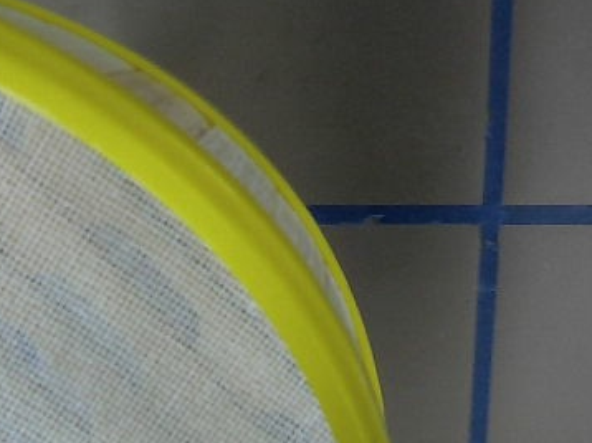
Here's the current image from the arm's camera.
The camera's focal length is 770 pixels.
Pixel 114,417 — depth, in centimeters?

15.3

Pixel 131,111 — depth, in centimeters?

10.9

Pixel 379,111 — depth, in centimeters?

37.4

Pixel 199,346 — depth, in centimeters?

14.5

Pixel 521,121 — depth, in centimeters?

37.5

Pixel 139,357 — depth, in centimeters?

14.8

